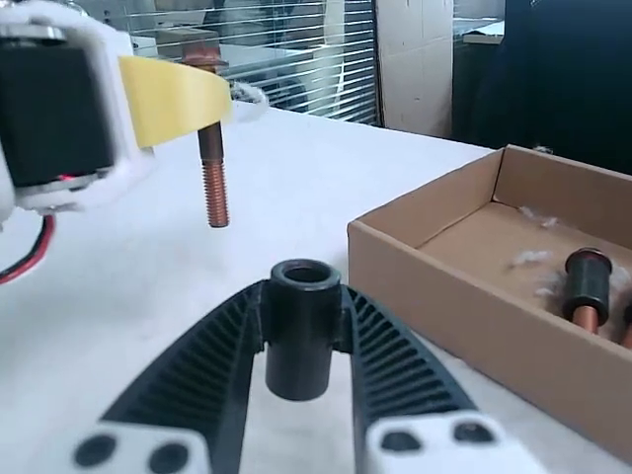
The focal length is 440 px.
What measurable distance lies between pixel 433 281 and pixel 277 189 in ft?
0.68

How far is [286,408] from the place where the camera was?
17.8 centimetres

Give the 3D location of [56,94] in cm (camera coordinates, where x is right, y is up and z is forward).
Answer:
(-5.6, 3.0, 9.4)

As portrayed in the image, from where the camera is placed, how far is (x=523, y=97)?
599 mm

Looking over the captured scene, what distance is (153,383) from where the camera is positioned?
0.09m

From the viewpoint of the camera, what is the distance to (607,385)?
0.473 feet

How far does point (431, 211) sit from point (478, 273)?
0.05 meters

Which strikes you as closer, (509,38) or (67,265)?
(67,265)

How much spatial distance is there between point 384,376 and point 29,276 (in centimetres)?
25.1

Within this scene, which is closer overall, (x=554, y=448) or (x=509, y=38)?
(x=554, y=448)

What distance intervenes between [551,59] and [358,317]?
0.56 meters

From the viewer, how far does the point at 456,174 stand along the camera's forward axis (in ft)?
0.90

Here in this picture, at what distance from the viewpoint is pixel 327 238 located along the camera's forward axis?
11.63 inches

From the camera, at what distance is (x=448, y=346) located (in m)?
0.19

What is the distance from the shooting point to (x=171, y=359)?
0.313 ft

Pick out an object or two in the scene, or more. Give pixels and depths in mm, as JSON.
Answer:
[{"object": "black sleeve", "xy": [298, 331], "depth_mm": 118}, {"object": "copper bolt", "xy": [214, 182], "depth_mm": 188}]

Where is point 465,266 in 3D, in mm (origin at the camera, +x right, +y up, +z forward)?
(82, -17, 256)

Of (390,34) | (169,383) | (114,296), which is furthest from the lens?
(390,34)
